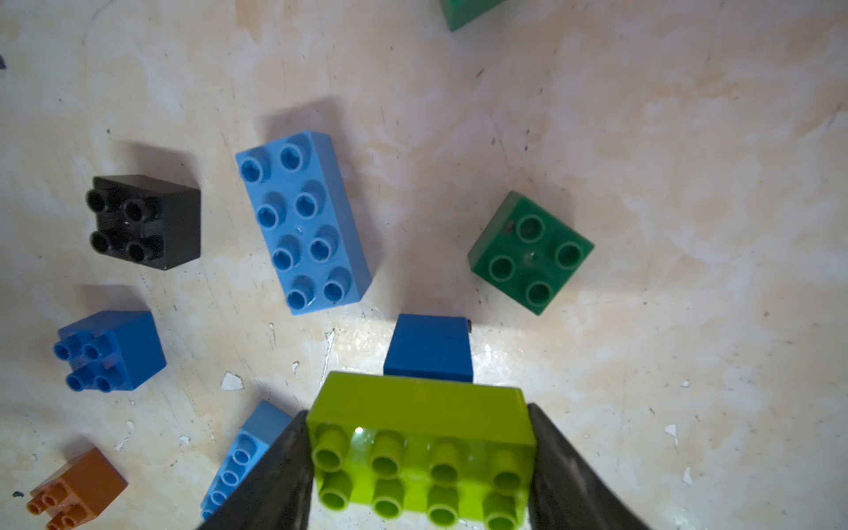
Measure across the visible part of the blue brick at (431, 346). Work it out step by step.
Physical size: about 3.2 cm
Edge pixels: (390, 343), (470, 350)
Size in pixels = sqrt((470 - 390)^2 + (350 - 343)^2) = 80 px
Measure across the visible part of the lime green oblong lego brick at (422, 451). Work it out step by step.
Physical size: about 6.3 cm
Edge pixels: (309, 439), (534, 463)
Size in pixels = sqrt((534 - 309)^2 + (463 - 439)^2) = 226 px
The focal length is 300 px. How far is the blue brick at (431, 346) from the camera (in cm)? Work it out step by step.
Distance = focal length * physical size / size in pixels = 300 * 3.2 / 80 = 12.0 cm
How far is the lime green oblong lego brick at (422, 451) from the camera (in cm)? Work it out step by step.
Distance = focal length * physical size / size in pixels = 300 * 6.3 / 226 = 8.4 cm
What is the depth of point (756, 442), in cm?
13.9
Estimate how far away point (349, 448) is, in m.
0.085
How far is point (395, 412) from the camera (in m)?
0.086
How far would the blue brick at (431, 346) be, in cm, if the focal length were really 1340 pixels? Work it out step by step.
Distance = focal length * physical size / size in pixels = 1340 * 3.2 / 80 = 53.6 cm
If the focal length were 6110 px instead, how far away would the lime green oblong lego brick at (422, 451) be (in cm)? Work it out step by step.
Distance = focal length * physical size / size in pixels = 6110 * 6.3 / 226 = 170.3 cm
